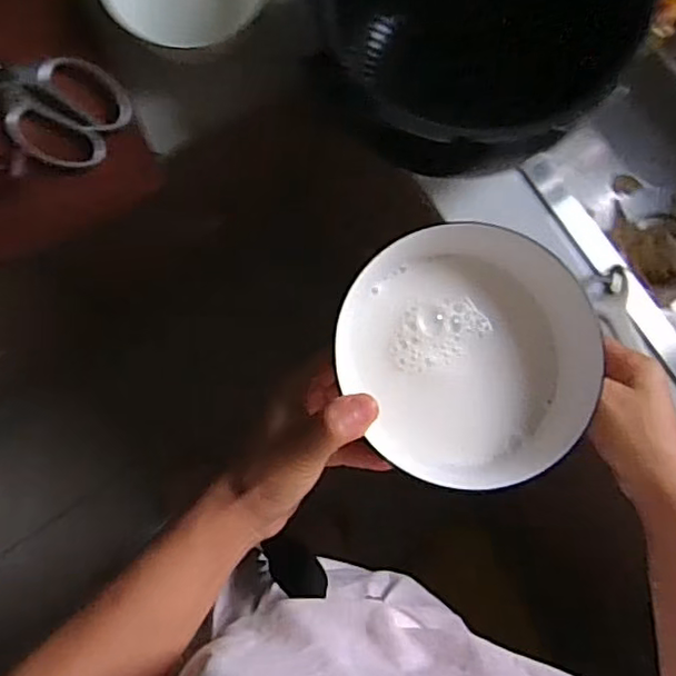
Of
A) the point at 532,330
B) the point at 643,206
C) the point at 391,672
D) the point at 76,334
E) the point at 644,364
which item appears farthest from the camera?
the point at 76,334

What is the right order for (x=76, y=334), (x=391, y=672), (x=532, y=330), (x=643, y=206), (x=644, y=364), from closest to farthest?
(x=391, y=672) → (x=532, y=330) → (x=644, y=364) → (x=643, y=206) → (x=76, y=334)

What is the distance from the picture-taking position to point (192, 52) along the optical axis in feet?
1.761

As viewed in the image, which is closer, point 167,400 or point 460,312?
point 460,312

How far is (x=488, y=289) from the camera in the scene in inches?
14.79

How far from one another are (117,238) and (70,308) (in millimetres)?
164

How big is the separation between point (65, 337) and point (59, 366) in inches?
2.26

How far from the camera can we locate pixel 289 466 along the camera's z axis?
34.0 cm

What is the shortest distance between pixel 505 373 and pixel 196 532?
7.43 inches

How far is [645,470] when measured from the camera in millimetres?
419

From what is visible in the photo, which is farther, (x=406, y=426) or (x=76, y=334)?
(x=76, y=334)

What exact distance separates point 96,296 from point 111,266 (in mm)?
66

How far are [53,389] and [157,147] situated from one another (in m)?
0.830

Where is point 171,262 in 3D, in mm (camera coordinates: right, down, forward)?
(-335, -151, 1299)

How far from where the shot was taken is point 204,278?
4.314 feet

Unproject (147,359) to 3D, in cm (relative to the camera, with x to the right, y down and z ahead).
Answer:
(-38.6, 4.4, 130.6)

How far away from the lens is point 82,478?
127.2 centimetres

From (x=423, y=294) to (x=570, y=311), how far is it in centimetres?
7.6

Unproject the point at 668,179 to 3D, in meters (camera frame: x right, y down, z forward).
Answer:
(0.413, -0.200, 0.860)

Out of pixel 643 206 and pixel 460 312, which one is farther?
pixel 643 206

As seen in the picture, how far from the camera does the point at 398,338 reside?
36.7cm

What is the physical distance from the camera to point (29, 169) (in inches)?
20.25

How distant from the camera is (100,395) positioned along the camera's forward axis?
128.1 centimetres
